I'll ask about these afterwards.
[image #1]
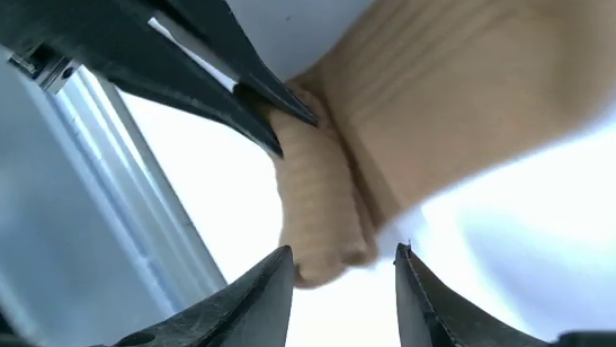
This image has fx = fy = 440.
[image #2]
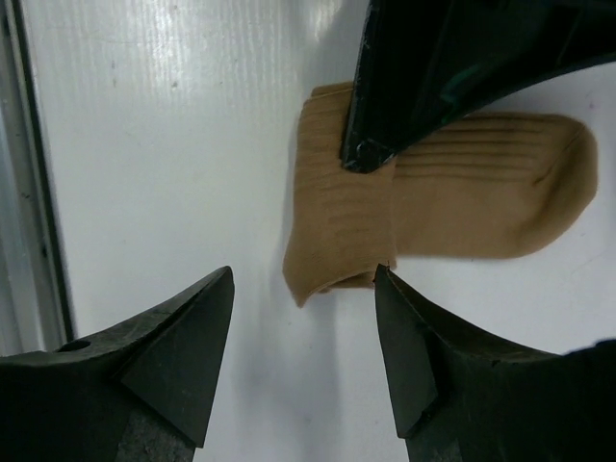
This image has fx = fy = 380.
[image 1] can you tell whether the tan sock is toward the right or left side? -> Right.
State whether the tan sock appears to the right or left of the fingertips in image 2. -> Right.
